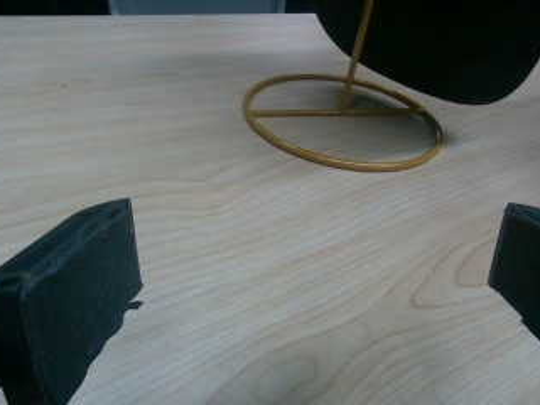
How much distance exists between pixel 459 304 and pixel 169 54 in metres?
0.34

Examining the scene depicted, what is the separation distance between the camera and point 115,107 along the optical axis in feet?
0.90

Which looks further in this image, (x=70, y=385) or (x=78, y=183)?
(x=78, y=183)

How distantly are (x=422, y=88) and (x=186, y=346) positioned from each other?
23.3 centimetres

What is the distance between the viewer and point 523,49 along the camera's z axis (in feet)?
0.68

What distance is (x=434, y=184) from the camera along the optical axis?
23.5 cm

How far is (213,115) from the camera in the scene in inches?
10.98

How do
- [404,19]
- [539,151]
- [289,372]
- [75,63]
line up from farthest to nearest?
[75,63]
[539,151]
[404,19]
[289,372]

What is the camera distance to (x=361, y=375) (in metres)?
0.13

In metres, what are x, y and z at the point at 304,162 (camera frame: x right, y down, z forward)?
(0.023, -0.026, 0.240)

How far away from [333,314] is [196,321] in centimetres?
5.6

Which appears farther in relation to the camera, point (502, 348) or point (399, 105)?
point (399, 105)

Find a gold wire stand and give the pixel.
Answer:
(341, 120)

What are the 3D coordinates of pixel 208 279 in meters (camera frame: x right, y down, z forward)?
(-0.027, 0.033, 0.160)

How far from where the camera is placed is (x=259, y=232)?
0.611 ft

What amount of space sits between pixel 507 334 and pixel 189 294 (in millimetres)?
135

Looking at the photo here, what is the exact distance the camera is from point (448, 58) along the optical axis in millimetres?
234

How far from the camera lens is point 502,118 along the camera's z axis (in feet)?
1.08
